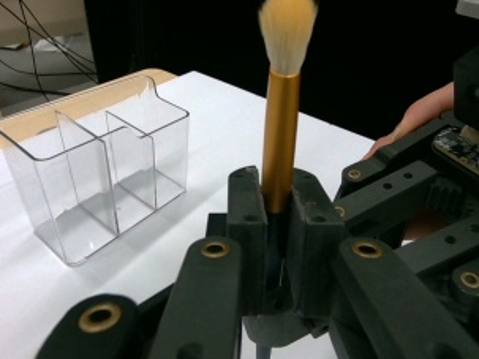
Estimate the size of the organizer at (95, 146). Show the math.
True size ≈ 13.2 cm
Opposite edges: (23, 198), (187, 133)
Apparent size = √((187 - 23)² + (198 - 133)²) = 176 px
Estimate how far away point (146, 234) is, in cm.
29.2
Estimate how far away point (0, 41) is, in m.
1.262
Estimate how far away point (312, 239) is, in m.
0.072
